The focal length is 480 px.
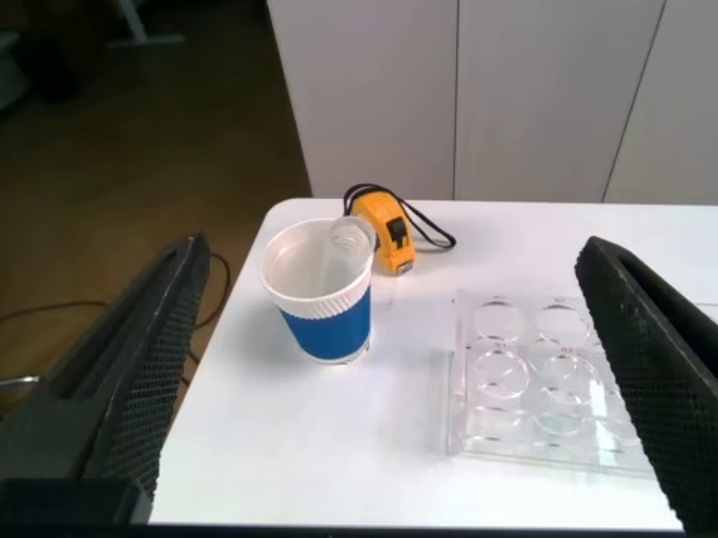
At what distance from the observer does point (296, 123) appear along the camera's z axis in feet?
3.477

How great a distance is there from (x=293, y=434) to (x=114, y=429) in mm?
280

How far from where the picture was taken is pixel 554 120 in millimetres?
1158

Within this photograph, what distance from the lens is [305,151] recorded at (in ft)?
3.665

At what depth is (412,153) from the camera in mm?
1233

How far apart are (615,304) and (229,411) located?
30.7 centimetres

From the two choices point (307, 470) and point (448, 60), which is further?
point (448, 60)

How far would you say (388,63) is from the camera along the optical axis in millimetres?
1047

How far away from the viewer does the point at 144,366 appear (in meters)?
0.083

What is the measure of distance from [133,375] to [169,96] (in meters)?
2.635

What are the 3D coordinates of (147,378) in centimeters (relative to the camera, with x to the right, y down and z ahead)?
(-3.7, 1.9, 8.4)

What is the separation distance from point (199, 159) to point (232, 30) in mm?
1281

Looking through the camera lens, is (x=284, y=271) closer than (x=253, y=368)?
Yes

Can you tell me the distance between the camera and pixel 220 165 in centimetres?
194.4

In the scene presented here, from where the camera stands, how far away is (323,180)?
1.187 meters

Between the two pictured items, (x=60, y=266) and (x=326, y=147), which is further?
(x=60, y=266)

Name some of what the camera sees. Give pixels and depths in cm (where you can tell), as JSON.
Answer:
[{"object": "blue paper cup", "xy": [319, 292], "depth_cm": 31.4}, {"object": "empty clear tube", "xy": [343, 239]}]

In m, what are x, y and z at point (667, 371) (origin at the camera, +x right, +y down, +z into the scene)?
(0.055, 0.018, 0.086)
